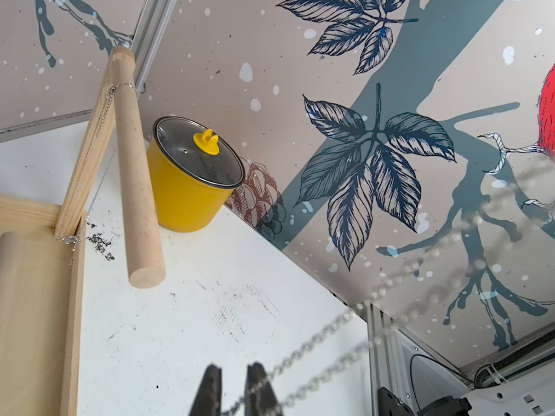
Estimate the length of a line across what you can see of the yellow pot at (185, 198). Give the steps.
Real size: about 18.0 cm
Edges: (188, 119), (206, 225)
Size in pixels = sqrt((206 - 188)^2 + (225 - 119)^2) = 108 px
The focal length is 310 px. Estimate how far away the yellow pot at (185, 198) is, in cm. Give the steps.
Distance = focal length * real size / size in pixels = 310 * 18.0 / 108 = 51.7 cm
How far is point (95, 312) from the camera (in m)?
0.374
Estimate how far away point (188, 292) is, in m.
0.468
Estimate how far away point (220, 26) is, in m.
0.608
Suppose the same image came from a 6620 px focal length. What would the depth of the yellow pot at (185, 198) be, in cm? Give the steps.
Distance = focal length * real size / size in pixels = 6620 * 18.0 / 108 = 1103.3 cm
